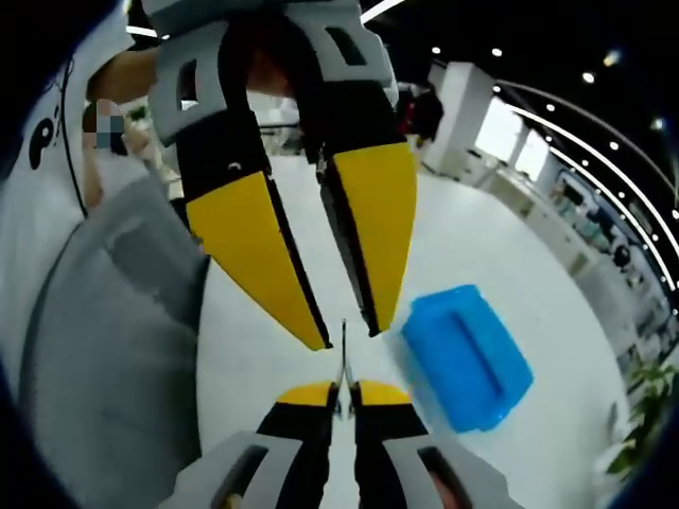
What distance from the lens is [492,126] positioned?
326.7cm

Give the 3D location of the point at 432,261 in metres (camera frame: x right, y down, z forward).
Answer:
(0.163, -0.018, 0.388)

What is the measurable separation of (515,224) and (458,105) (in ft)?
10.844

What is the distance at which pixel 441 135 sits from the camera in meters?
3.079

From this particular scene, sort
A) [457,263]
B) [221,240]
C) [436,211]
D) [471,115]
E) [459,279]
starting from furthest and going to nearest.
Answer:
[471,115], [436,211], [457,263], [459,279], [221,240]

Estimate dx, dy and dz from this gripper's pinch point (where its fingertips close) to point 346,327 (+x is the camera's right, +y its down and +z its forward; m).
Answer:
(0.000, 0.004, 0.134)

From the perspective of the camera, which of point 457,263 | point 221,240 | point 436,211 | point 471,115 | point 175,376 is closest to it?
point 221,240

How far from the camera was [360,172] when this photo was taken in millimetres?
66

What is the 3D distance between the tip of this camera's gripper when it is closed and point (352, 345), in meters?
0.120

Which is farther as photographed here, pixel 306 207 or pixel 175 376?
pixel 306 207

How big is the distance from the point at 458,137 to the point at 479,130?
1.689ft

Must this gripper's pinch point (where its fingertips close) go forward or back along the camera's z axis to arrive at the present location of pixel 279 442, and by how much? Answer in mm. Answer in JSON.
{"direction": "back", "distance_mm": 75}

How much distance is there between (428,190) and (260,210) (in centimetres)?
71.5

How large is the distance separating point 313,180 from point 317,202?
0.113 meters

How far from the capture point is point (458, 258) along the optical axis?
41.7 centimetres

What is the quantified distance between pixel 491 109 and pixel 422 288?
520.8cm

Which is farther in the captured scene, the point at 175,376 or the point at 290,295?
the point at 175,376

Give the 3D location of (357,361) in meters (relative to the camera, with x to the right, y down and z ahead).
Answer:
(0.016, 0.097, 0.230)

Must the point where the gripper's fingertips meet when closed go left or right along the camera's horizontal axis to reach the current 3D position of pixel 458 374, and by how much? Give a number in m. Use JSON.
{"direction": "right", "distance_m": 0.142}

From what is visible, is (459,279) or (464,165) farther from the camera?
(464,165)

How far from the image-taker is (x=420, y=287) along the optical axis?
332 mm

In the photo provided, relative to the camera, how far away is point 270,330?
0.769 ft

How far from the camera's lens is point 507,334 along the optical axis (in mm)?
227

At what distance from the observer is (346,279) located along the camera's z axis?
0.313 metres

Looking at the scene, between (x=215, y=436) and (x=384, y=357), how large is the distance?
19.8cm

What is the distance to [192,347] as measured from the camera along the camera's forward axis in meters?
0.218

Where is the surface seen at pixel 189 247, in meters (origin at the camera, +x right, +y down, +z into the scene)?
(-0.211, -0.032, 0.257)
